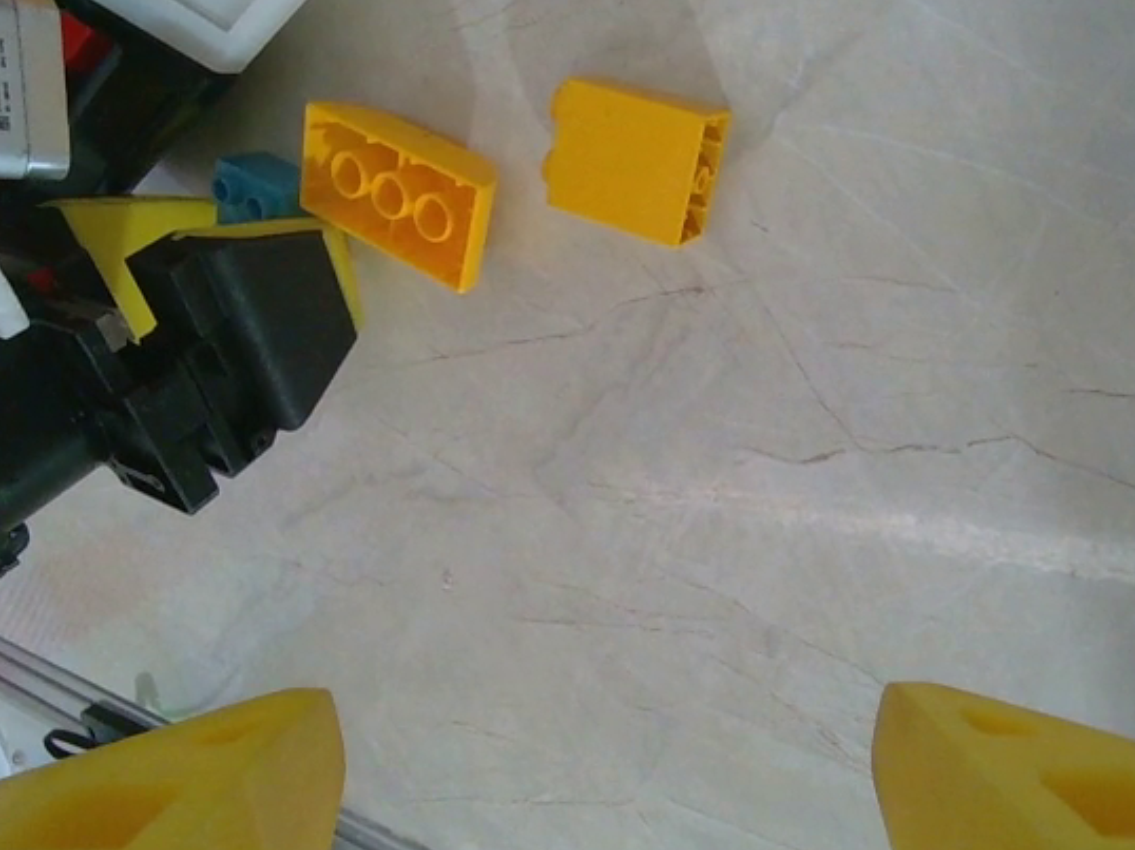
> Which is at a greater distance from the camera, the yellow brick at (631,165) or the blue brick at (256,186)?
the blue brick
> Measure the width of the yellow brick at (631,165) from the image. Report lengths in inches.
1.6 in
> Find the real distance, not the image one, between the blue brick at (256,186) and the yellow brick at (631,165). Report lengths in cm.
13.4 cm
